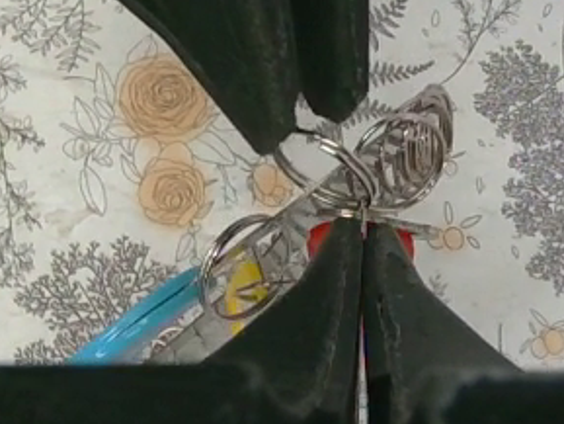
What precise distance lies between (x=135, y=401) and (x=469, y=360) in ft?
0.178

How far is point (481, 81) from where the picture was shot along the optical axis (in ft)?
1.116

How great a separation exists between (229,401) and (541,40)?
351mm

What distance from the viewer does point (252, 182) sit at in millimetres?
315

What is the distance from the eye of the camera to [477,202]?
1.071 feet

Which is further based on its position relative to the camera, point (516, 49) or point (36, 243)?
point (516, 49)

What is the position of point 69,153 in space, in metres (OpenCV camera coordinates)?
(-0.083, -0.024, 0.309)

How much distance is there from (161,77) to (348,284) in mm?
229

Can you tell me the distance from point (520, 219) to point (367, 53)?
213 millimetres

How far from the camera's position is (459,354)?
0.084 meters

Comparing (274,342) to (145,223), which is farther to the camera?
(145,223)

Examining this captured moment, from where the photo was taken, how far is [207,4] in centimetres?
12.8

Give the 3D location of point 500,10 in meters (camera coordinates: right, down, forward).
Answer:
(0.104, -0.096, 0.350)

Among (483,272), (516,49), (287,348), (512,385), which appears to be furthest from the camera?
(516,49)

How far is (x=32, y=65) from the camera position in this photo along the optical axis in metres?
0.316

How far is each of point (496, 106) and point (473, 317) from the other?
9.6 cm

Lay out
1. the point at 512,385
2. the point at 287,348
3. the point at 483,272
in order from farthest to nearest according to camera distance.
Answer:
the point at 483,272
the point at 287,348
the point at 512,385

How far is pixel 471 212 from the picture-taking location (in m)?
0.325

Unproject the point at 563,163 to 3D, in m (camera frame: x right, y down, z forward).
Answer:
(0.128, -0.022, 0.336)

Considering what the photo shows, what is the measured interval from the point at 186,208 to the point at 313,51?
0.603ft

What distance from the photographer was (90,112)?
314 millimetres

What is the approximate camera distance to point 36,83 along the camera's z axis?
31.4 centimetres
